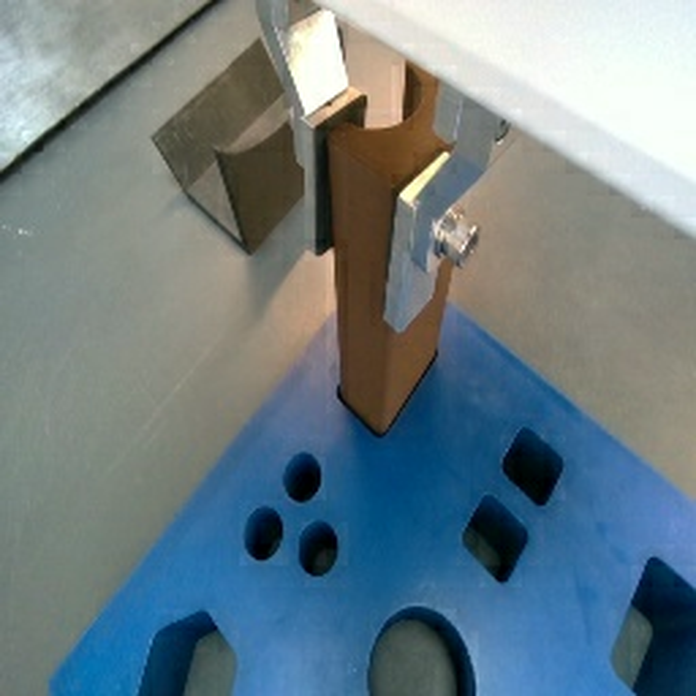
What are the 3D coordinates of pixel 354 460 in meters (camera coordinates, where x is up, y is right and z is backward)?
(-0.040, 0.007, -0.207)

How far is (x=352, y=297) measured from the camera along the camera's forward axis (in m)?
0.17

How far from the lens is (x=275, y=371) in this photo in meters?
0.28

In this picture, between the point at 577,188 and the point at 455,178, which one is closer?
the point at 455,178

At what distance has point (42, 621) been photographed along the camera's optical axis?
0.24m

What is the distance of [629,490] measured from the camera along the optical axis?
19.2cm

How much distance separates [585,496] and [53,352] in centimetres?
34.2

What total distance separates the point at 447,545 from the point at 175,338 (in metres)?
0.21

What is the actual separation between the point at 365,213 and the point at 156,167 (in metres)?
0.30

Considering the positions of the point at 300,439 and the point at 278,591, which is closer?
the point at 278,591

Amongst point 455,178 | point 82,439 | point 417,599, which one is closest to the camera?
point 455,178

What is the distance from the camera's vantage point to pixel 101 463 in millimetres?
269

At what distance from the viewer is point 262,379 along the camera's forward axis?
284mm

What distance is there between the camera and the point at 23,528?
0.26 metres

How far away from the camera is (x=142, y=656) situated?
0.18 metres

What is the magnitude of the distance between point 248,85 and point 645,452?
14.04 inches

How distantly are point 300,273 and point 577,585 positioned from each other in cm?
22.2

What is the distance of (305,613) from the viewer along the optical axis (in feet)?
0.60

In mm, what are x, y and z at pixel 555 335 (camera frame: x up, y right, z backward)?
(8, 143, -281)

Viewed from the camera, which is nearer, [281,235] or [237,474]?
[237,474]

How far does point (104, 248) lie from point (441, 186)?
0.32m

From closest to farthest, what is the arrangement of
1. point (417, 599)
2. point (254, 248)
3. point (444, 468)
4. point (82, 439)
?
point (417, 599) → point (444, 468) → point (82, 439) → point (254, 248)

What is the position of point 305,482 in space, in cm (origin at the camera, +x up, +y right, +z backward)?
(-5.3, -1.8, -22.8)
